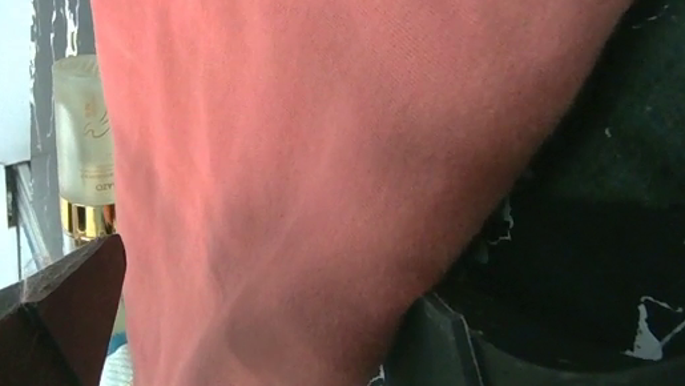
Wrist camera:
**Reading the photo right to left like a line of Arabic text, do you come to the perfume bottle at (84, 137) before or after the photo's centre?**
after

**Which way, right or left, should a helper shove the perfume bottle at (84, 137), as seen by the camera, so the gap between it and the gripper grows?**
left

